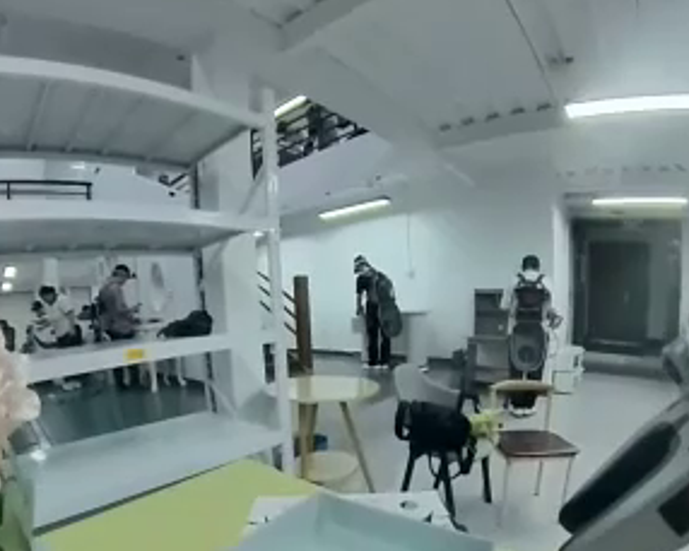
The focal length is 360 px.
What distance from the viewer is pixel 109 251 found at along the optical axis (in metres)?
1.46

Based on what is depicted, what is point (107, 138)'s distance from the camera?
135.2cm

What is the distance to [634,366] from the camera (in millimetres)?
5036

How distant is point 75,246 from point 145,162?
0.54 meters

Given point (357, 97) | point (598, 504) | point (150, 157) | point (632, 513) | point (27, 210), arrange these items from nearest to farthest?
point (632, 513) < point (598, 504) < point (27, 210) < point (150, 157) < point (357, 97)

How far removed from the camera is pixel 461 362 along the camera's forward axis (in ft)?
14.64

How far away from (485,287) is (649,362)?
3368 mm

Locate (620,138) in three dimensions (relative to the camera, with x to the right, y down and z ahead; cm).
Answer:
(277.8, -159.2, 342.7)

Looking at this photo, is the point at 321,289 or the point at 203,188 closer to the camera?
the point at 203,188

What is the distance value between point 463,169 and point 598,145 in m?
1.51

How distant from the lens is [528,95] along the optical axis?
296.2cm

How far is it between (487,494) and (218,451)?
1508 mm

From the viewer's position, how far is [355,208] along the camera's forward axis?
17.093 feet

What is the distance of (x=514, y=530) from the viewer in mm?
1413

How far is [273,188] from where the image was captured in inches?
57.54

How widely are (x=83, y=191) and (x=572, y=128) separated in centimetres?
741.9

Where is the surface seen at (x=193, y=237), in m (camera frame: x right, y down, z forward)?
(-0.601, -0.178, 1.455)

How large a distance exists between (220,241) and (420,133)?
8.337ft

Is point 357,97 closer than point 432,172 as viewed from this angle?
Yes

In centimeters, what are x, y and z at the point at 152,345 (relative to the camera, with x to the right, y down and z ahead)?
(-58.7, 18.7, 102.3)

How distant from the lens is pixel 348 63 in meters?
2.68

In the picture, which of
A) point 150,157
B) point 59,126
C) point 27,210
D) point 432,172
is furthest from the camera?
point 432,172
